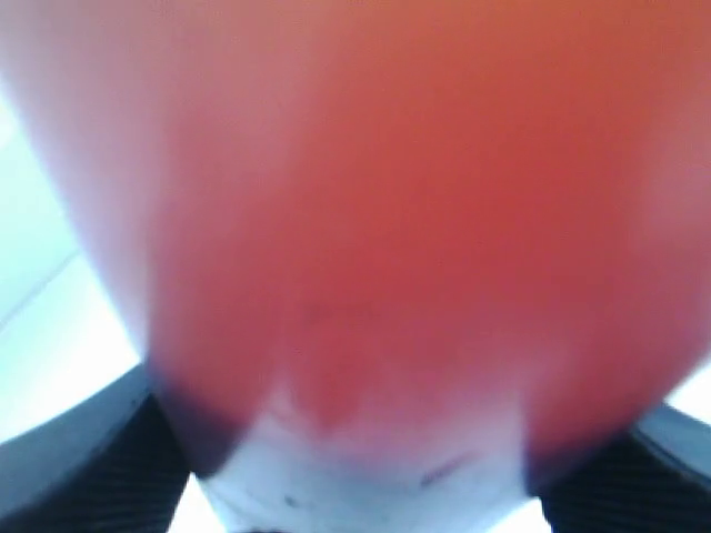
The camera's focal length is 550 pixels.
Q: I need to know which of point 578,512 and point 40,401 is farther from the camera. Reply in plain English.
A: Comparing how far point 578,512 and point 40,401 are from the camera, the farther is point 40,401.
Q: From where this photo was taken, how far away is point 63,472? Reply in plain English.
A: Point 63,472 sits 6.8 cm from the camera.
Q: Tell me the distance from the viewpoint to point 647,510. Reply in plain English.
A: In camera coordinates, point 647,510 has a depth of 7.6 cm.
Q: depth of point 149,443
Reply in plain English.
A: Point 149,443 has a depth from the camera of 8.7 cm.
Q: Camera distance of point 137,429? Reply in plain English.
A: Point 137,429 is at a depth of 8.3 cm.
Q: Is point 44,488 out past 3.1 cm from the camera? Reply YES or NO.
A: YES
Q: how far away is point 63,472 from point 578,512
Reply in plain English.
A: As the crow flies, point 578,512 to point 63,472 is 7.8 cm.
